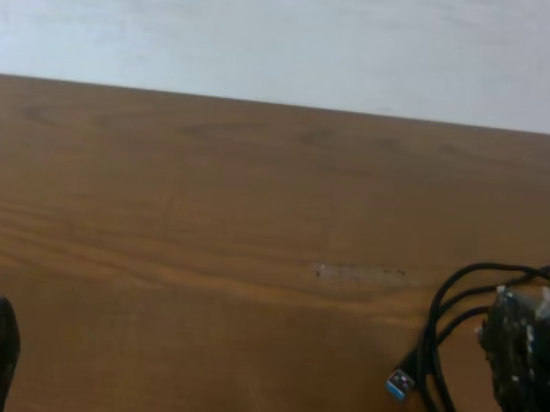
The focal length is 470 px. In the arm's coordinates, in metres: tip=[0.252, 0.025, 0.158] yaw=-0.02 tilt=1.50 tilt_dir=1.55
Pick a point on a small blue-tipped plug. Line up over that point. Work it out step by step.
Small blue-tipped plug: pixel (399, 385)
Spot straight below the gripper: below the image
Error right in the image ≈ 0.097 m
Error up in the image ≈ 0.114 m
Image right, in the arm's axes = (cos(yaw), sin(yaw)) = (cos(-0.02), sin(-0.02)) = (1.000, -0.020)
Image up, in the arm's axes = (-sin(yaw), cos(yaw)) = (0.020, 1.000)
Move = error right × image right + error up × image up = 0.097 × (1.000, -0.020) + 0.114 × (0.020, 1.000) = (0.099, 0.112) m
New position = tip + move = (0.252, 0.025) + (0.099, 0.112) = (0.351, 0.137) m
Distance to move = √(0.099² + 0.112²) = 0.149 m
Lined up before the move (within 0.02 m)? 0.149 ≥ 0.02, so no
